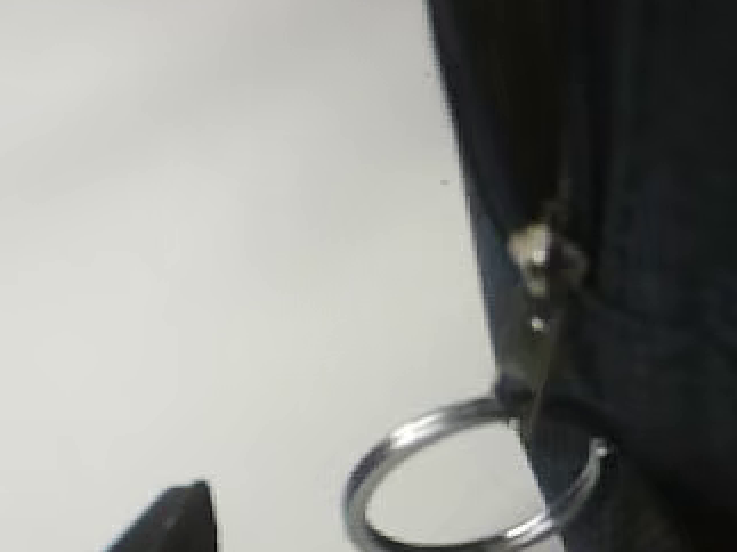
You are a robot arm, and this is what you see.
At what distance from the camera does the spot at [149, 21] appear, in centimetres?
Looks like 28.2 centimetres.

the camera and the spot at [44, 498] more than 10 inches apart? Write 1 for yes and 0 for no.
0

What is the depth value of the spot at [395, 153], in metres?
Somewhere near 0.237 metres.

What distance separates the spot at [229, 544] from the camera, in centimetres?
Around 19.7 centimetres.

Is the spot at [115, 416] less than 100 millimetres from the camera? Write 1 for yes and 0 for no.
0

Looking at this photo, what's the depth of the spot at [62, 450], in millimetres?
That's 218 millimetres.

